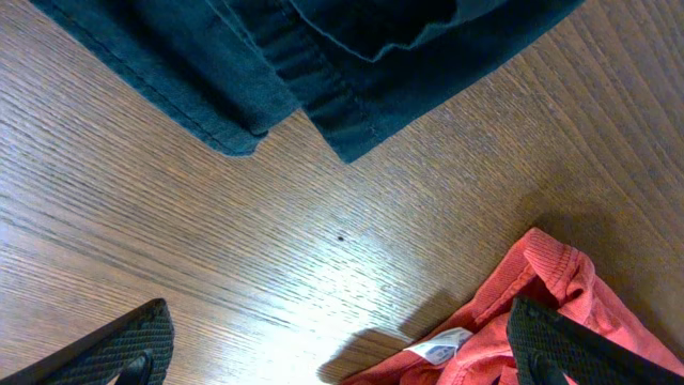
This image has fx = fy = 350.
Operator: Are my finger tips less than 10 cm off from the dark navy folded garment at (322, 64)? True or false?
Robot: True.
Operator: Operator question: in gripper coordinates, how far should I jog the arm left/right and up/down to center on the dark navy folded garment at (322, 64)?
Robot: Left by 0.4 cm and up by 6.3 cm.
